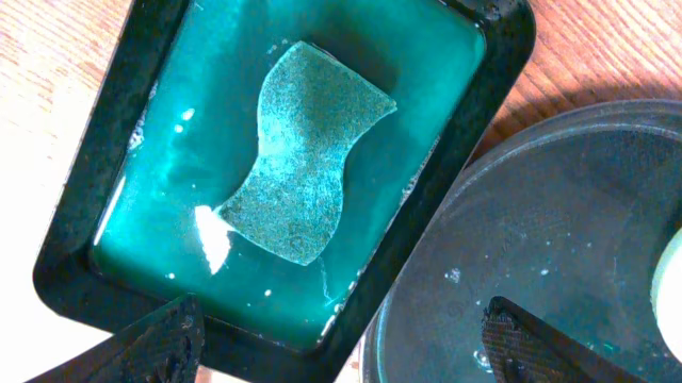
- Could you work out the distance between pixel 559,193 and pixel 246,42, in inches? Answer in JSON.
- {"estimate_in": 9.2}
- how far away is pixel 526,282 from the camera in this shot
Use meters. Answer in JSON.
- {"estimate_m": 0.264}
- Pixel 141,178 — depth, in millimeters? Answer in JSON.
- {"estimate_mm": 215}
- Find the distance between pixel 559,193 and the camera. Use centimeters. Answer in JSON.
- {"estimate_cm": 24.6}
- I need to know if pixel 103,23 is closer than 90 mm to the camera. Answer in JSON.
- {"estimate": false}
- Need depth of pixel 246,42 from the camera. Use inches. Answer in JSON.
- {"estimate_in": 8.0}
